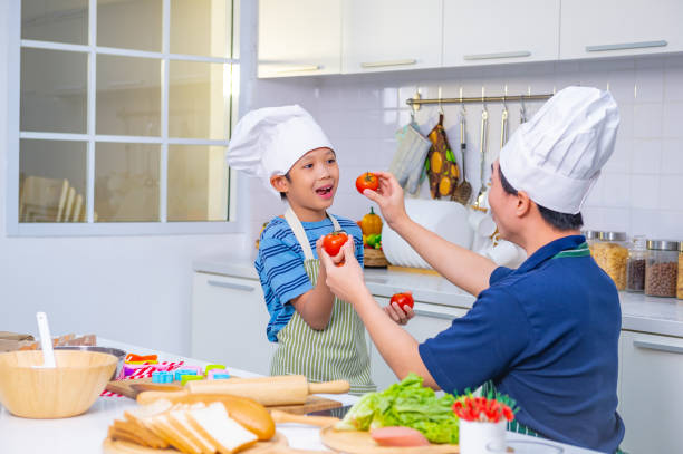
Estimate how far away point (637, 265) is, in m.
2.83
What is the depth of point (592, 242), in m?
3.08
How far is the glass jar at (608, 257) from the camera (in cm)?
289.5
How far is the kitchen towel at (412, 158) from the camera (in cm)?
365.2
